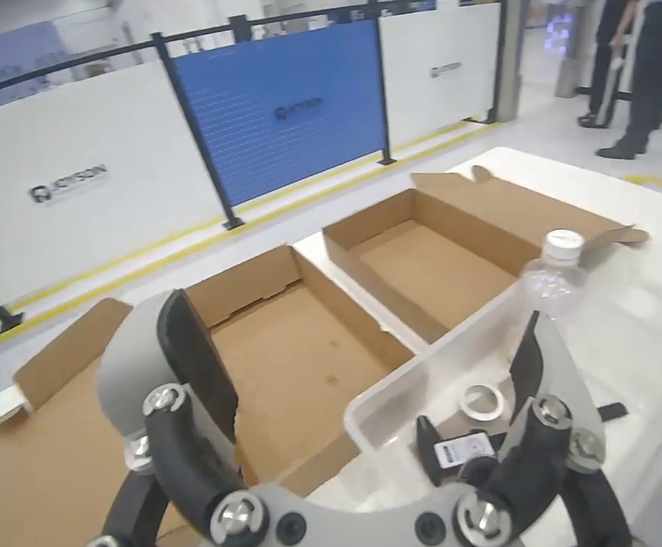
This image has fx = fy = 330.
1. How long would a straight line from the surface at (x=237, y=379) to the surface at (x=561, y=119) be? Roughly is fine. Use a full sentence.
The straight-line distance between the surface at (x=237, y=379) and the surface at (x=561, y=119) is 4.0 meters.
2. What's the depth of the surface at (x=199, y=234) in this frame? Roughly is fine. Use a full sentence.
In this image, the depth of the surface at (x=199, y=234) is roughly 2.4 meters.
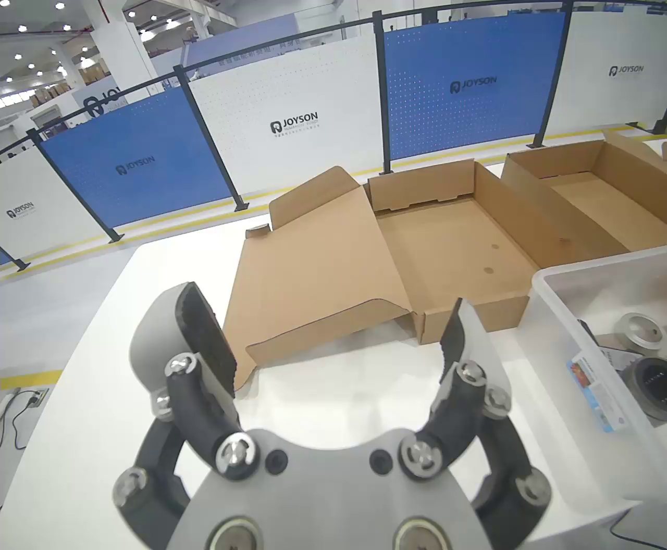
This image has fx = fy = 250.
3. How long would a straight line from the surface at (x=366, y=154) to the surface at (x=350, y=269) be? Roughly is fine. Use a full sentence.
The straight-line distance between the surface at (x=366, y=154) and the surface at (x=350, y=269) is 2.3 meters.
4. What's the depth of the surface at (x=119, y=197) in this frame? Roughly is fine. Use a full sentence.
In this image, the depth of the surface at (x=119, y=197) is roughly 2.4 meters.
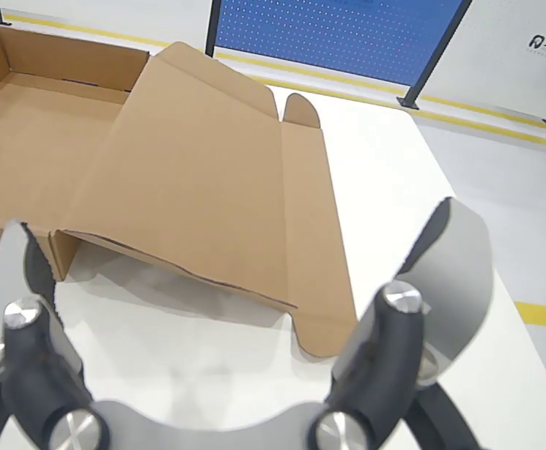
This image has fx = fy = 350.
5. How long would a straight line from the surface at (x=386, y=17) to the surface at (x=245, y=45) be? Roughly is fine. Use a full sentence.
The straight-line distance between the surface at (x=386, y=17) and the surface at (x=245, y=45) is 0.9 meters.
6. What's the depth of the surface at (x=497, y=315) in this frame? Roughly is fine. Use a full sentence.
In this image, the depth of the surface at (x=497, y=315) is roughly 0.4 meters.
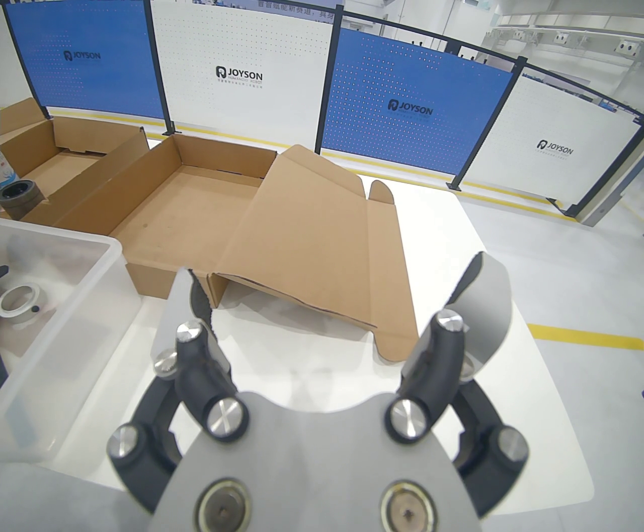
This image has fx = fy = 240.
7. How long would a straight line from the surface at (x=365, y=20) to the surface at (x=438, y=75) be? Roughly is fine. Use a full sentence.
The straight-line distance between the surface at (x=365, y=20) and the surface at (x=438, y=75) is 0.7 meters.
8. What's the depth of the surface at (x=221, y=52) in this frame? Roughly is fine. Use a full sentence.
In this image, the depth of the surface at (x=221, y=52) is roughly 1.9 meters.
